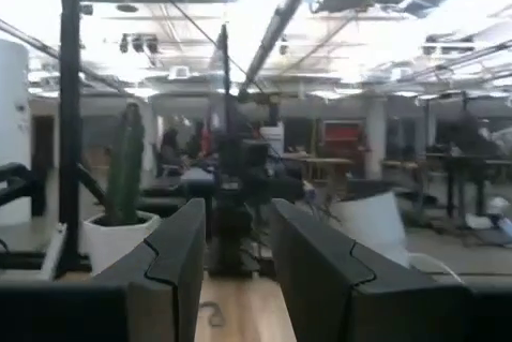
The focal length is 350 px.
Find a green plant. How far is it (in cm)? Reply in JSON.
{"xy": [129, 144], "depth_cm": 66.0}
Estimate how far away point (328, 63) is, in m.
4.64
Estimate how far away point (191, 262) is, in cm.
7.4
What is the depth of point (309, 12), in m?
3.83
